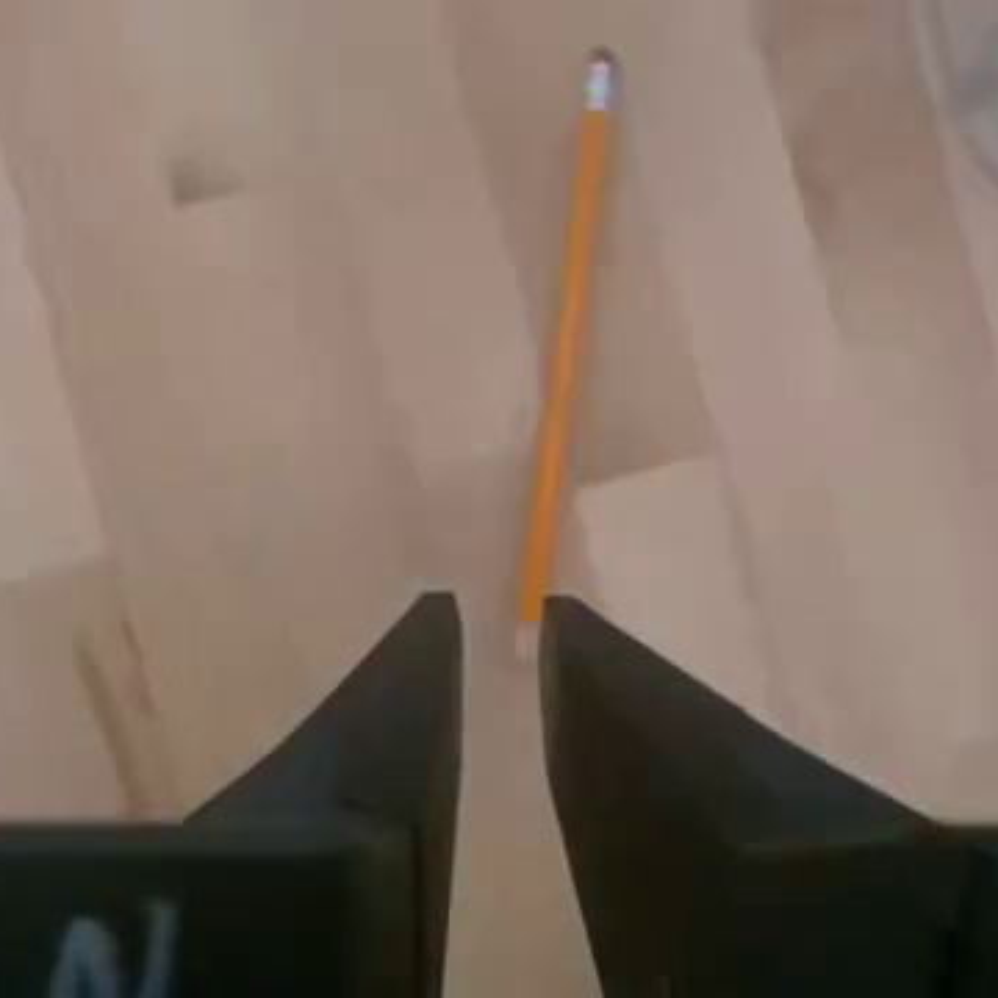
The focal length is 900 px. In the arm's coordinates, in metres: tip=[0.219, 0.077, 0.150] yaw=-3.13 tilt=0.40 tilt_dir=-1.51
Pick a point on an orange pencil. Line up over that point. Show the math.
Orange pencil: at (589, 162)
Where the gripper would land: (467, 581)
Gap right in the picture ≈ 0.036 m
Gap up in the picture ≈ 0.128 m
Picture right, in the arm's axes = (cos(yaw), sin(yaw)) = (cos(-3.13), sin(-3.13)) = (-1.000, -0.012)
Picture up, in the arm's axes = (-sin(yaw), cos(yaw)) = (0.012, -1.000)
Move = gap right · picture right + gap up · picture up = 0.036 · (-1.000, -0.012) + 0.128 · (0.012, -1.000) = (-0.034, -0.128) m
New position = tip + move = (0.219, 0.077) + (-0.034, -0.128) = (0.185, -0.051) m
Distance to move = √((-0.034)² + (-0.128)²) = 0.132 m
Already lined up (within 0.02 m)? 0.132 ≥ 0.02, so no
